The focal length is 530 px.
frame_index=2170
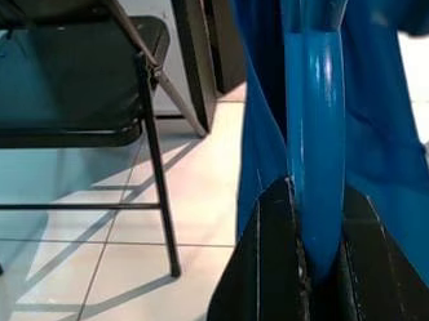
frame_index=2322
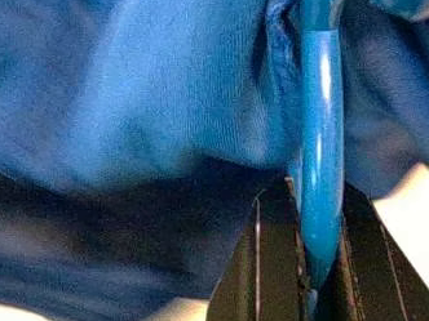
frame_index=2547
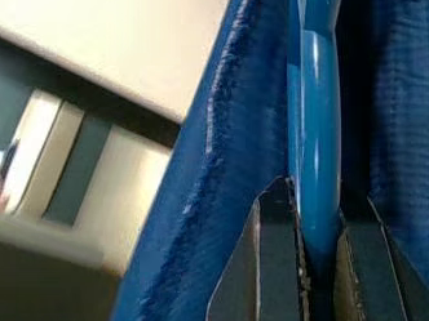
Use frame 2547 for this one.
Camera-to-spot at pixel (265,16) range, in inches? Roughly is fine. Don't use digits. four inches
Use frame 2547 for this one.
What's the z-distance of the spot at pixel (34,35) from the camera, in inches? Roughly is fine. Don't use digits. thirty-eight inches
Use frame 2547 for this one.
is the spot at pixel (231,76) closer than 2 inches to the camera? no
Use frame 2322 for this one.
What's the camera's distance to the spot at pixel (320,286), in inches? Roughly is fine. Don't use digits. three inches
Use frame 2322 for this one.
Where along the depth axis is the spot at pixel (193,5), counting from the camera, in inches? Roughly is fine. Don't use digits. four inches
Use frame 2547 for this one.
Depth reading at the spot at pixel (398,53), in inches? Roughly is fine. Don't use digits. five inches
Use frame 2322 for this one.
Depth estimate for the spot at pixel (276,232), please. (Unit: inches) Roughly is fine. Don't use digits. three inches
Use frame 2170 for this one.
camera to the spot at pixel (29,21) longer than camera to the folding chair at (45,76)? no
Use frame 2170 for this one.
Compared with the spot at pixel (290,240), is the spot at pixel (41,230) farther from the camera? yes
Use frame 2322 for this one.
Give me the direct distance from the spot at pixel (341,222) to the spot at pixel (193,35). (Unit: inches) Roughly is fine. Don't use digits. two inches
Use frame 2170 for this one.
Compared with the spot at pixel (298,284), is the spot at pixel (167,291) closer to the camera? no
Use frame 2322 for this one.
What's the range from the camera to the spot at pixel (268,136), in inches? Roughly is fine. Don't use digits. four inches
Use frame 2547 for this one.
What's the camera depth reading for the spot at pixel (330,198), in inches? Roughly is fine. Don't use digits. three inches
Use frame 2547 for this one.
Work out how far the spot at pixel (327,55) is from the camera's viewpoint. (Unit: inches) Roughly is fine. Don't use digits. three inches
